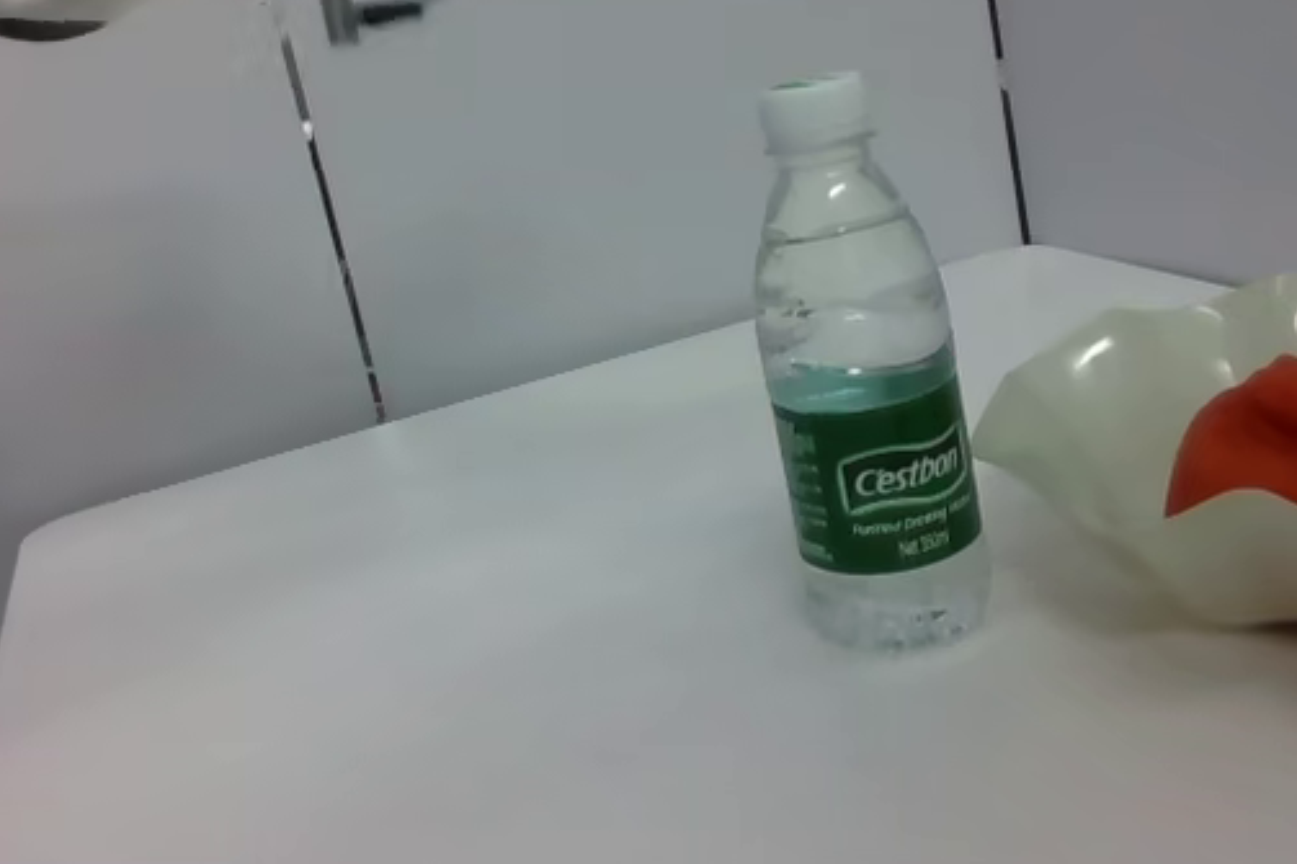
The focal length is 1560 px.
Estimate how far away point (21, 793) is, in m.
0.516
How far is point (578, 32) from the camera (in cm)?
87.0
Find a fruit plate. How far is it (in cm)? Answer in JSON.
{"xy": [1086, 424], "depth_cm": 56.1}
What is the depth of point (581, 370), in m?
0.889
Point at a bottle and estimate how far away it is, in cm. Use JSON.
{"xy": [852, 295], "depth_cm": 46.7}
